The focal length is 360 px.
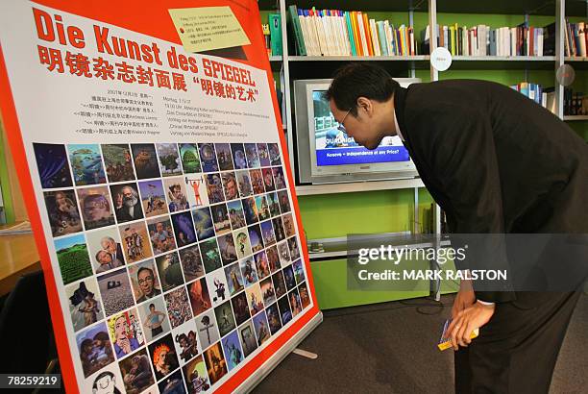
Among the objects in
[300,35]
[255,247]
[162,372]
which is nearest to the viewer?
[162,372]

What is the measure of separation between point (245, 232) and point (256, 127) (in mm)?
502

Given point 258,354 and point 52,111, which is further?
point 258,354

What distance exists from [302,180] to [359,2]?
52.4 inches

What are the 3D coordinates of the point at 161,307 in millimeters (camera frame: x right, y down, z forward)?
(-416, 349, 1146)

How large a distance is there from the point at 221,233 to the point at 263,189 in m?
0.37

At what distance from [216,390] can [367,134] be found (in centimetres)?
105

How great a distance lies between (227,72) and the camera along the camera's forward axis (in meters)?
1.54

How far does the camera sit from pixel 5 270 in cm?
134

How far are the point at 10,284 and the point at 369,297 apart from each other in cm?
224

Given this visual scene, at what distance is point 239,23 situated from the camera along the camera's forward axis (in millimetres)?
1637

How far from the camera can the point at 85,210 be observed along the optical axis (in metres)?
0.98

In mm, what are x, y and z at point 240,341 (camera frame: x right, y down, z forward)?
(-215, 582, 1467)

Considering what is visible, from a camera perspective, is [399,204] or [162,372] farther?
[399,204]

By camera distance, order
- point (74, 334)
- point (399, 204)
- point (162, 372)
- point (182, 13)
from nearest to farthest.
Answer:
point (74, 334)
point (162, 372)
point (182, 13)
point (399, 204)

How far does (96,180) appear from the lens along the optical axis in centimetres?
101

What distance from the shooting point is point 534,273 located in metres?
1.00

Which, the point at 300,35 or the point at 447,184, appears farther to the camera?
the point at 300,35

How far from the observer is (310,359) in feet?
6.60

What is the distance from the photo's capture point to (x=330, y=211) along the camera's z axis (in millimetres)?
2910

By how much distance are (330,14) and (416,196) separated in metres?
1.48

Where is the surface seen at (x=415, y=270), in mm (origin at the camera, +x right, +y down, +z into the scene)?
(1023, 619, 3066)

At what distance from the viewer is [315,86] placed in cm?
243
